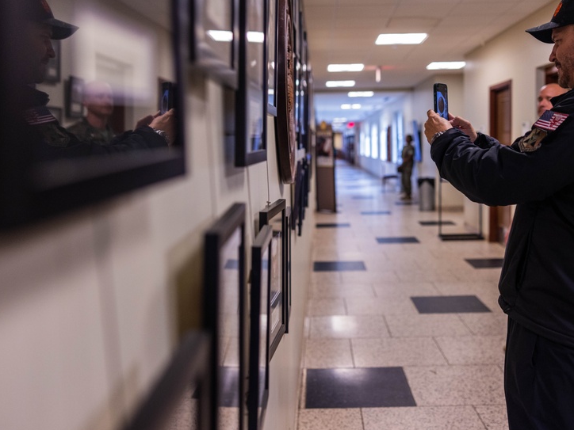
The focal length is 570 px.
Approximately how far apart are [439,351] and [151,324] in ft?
10.8

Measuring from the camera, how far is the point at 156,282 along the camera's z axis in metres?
0.49

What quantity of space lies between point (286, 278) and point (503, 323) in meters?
2.90

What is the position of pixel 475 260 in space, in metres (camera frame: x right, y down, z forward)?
(2.05, 0.49, 6.06)

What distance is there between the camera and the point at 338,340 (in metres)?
3.77

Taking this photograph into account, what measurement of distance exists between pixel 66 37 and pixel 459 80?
11.0 meters

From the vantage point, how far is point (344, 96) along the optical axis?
626 inches

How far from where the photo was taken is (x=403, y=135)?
15.3 m

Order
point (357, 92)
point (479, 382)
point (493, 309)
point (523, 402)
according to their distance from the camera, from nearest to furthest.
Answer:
point (523, 402)
point (479, 382)
point (493, 309)
point (357, 92)

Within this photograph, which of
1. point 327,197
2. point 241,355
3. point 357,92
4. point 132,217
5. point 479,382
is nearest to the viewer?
point 132,217

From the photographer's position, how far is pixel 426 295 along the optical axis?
4.72m

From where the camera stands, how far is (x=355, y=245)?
7123mm

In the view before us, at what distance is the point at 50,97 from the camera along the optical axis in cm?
58

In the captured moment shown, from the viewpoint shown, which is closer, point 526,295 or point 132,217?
point 132,217

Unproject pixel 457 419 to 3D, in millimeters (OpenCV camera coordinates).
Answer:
(808, 966, 2664)

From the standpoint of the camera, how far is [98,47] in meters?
0.53

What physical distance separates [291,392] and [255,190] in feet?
4.57

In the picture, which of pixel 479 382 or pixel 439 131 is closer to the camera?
pixel 439 131

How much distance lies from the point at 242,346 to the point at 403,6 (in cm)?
530

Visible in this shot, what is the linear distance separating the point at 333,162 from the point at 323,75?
200 centimetres

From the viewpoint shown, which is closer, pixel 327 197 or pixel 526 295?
pixel 526 295

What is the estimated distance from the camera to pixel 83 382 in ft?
1.21

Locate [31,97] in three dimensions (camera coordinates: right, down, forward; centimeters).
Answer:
(-20, -9, 46)
